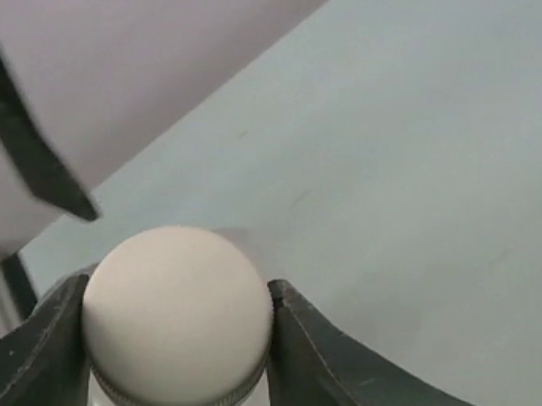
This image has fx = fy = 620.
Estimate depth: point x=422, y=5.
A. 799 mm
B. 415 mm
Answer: A. 799 mm
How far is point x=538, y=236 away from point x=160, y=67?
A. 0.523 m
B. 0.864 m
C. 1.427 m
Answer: A. 0.523 m
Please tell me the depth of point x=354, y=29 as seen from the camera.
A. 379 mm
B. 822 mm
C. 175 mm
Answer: B. 822 mm
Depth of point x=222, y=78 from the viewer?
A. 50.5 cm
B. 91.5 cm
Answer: B. 91.5 cm
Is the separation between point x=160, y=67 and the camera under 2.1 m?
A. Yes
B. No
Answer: A. Yes
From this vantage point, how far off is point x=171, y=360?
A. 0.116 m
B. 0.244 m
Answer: A. 0.116 m
